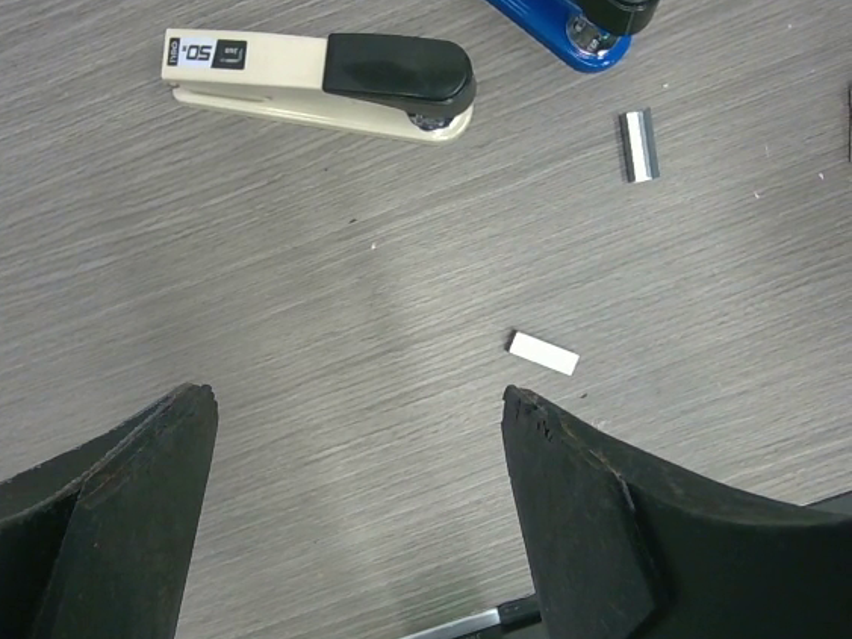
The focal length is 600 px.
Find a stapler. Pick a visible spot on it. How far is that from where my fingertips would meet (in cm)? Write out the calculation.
Where the fingertips would meet: at (355, 395), depth ~ 14.9 cm
Stapler: at (406, 88), depth ~ 25.1 cm
Forward = object depth - fingertip depth = 25.1 - 14.9 = 10.2 cm
Right of the fingertips ~ 1.9 cm
Down from the fingertips ~ -11.7 cm
Total distance = sqrt(forward**2 + right**2 + down**2) = sqrt(10.2**2 + 1.9**2 + (-11.7)**2) = 15.6 cm
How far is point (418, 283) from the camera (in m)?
0.32
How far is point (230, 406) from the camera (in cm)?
32.7
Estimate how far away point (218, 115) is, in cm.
31.0
